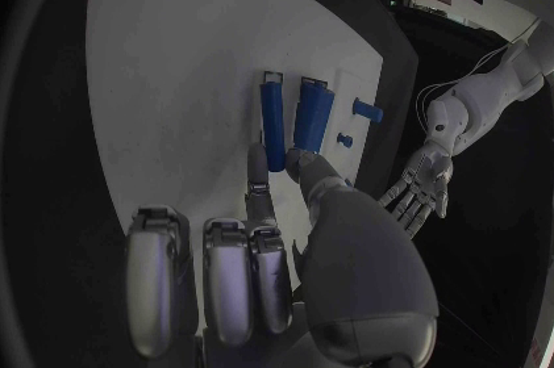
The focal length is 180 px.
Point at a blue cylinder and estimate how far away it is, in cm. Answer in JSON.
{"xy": [316, 101], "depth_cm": 13.9}
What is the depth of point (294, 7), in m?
0.12
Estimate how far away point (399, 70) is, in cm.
35.8
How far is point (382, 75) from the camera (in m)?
0.29
